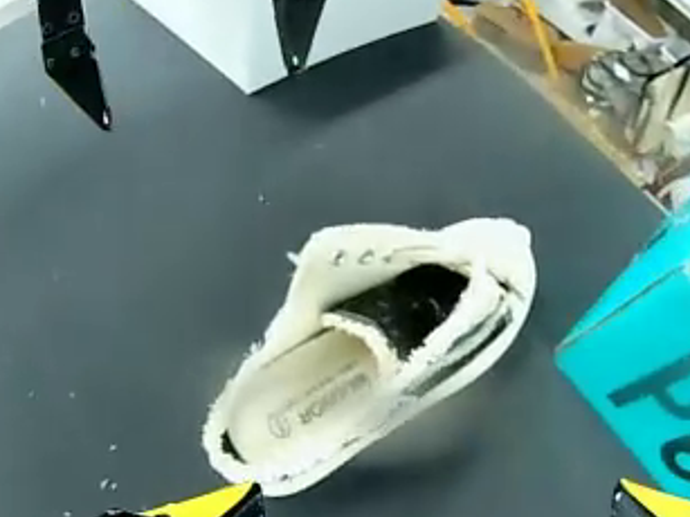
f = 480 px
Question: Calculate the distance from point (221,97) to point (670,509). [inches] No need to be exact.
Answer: 18 inches

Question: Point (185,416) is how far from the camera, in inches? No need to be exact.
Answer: 11 inches

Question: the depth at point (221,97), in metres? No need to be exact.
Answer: 0.44 metres

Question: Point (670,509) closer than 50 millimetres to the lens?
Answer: no

